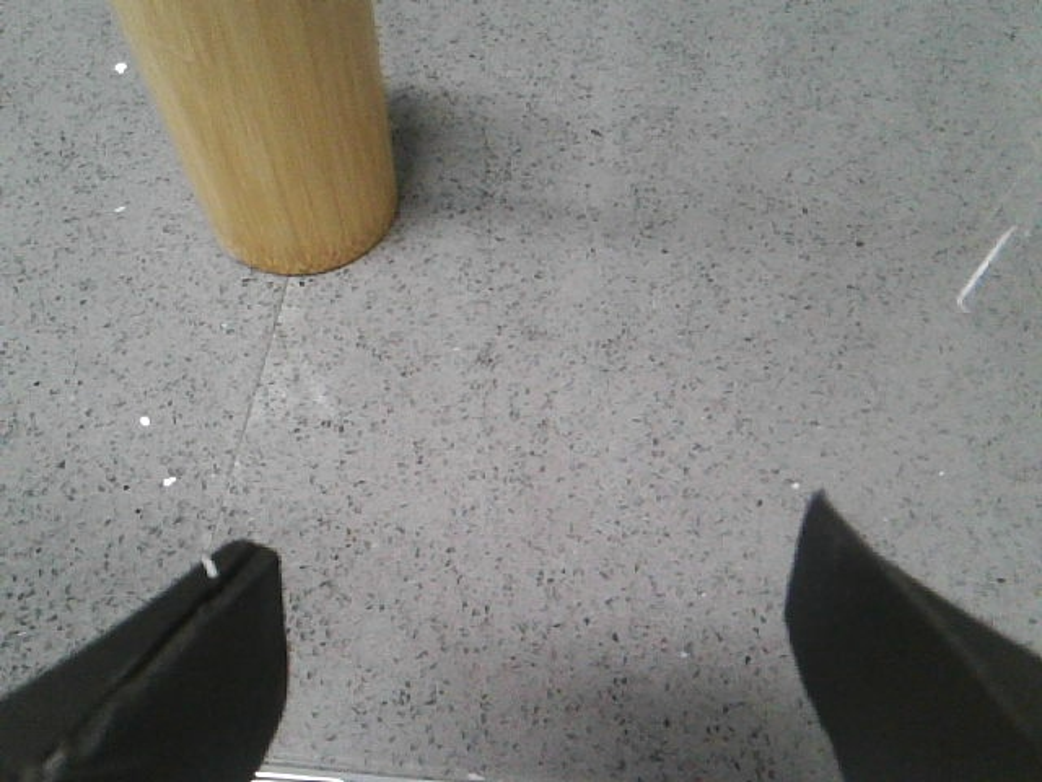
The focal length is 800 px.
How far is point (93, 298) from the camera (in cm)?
32.2
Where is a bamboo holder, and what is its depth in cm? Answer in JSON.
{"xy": [266, 88], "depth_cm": 25.0}
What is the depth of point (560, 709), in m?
0.246
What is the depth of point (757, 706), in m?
0.247
